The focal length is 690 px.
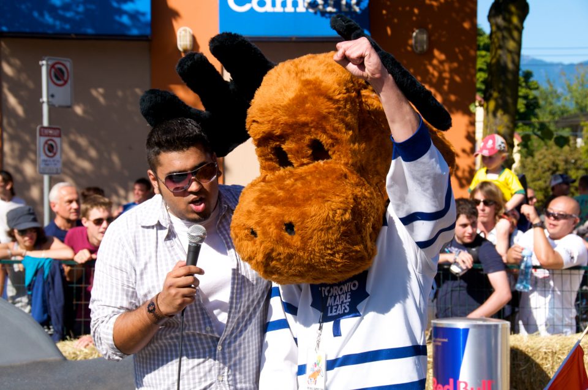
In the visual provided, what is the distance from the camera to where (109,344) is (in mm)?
2814

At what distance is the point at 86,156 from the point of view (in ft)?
36.9

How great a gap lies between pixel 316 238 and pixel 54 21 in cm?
982

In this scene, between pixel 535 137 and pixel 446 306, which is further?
pixel 535 137

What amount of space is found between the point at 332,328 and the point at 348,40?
3.32ft

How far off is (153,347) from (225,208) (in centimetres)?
67

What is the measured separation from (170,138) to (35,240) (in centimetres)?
412

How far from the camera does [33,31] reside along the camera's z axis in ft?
35.5

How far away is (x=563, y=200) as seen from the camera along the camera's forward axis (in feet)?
19.5

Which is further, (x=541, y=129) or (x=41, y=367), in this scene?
(x=541, y=129)

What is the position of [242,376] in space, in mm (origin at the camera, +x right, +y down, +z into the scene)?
(-213, 755, 2879)

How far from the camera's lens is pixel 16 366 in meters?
4.06

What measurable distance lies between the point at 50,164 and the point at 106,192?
3297 millimetres

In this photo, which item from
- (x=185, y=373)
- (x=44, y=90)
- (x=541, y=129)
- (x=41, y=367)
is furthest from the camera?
(x=541, y=129)

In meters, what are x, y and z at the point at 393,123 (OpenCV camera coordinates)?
(0.32, -0.23, 2.22)

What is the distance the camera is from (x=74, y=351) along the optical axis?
17.0 feet

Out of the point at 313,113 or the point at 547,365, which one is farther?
the point at 547,365

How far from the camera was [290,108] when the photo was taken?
2400mm

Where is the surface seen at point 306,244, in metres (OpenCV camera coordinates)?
(0.04, 0.16, 2.26)

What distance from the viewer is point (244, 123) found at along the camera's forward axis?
3092mm

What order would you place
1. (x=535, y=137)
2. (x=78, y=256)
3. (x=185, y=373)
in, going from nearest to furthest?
(x=185, y=373), (x=78, y=256), (x=535, y=137)

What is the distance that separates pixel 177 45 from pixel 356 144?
9223 mm

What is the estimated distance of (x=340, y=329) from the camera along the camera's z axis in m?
2.46
